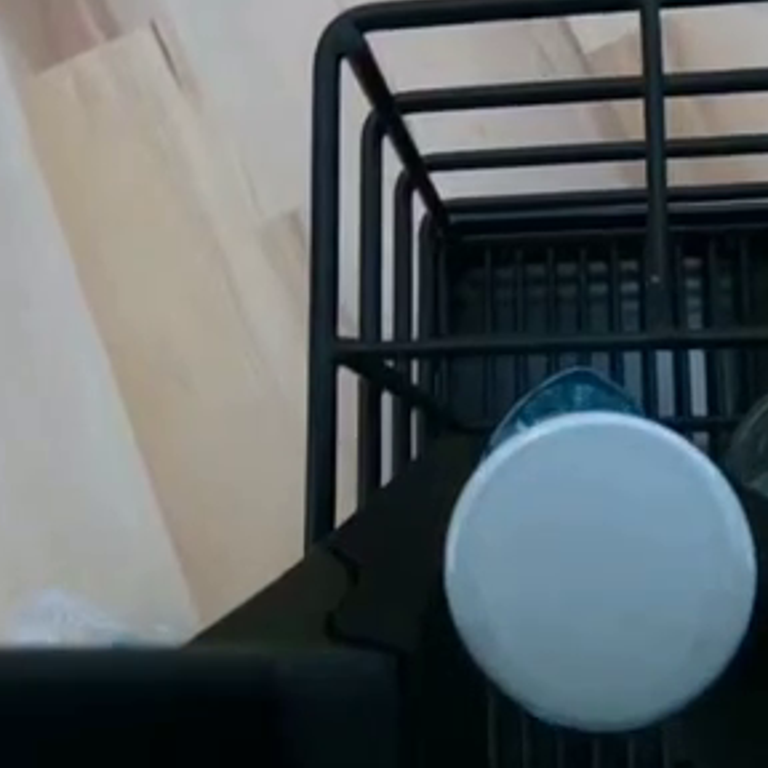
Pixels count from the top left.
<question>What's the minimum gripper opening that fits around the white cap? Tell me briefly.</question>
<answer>About 23 millimeters across.</answer>
